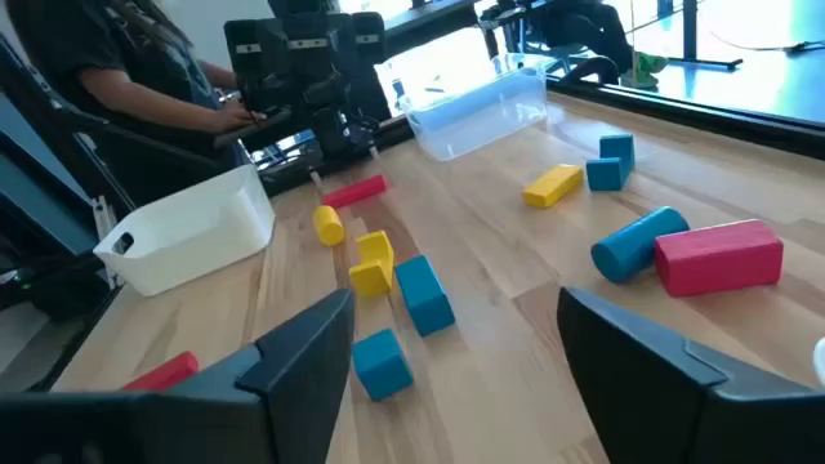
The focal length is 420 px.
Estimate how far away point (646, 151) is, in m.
0.439
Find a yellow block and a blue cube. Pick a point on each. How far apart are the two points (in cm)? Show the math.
Yellow block: pixel (562, 178), depth ~ 42.1 cm
Blue cube: pixel (382, 371), depth ~ 27.3 cm
Offset across the image ~ 22.3 cm
Depth offset = 42.1 - 27.3 = 14.8 cm
Distance = sqrt(offset across the image**2 + depth offset**2) = sqrt(22.3**2 + 14.8**2) = 26.8 cm
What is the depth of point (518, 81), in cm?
56.7
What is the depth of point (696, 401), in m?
0.060
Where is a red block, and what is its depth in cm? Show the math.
Position in the image: (717, 258)
Edge pixels: (715, 227), (724, 289)
Apparent span = sqrt((724 - 715)**2 + (289 - 227)**2) = 63 px
Actual span ~ 3.9 cm
Depth = focal length * actual span / apparent span = 420 * 3.9 / 63 = 26.0 cm
